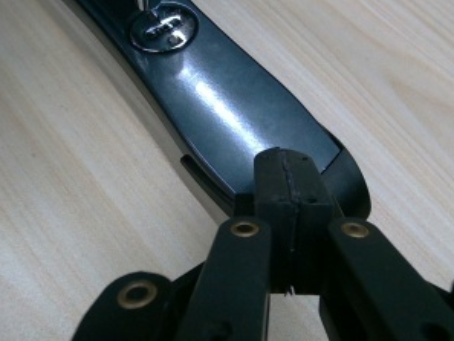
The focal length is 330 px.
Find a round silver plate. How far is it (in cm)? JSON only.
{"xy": [165, 26], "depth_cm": 13.2}
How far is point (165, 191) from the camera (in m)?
0.122
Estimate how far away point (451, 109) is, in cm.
16.1
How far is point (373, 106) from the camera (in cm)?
15.3
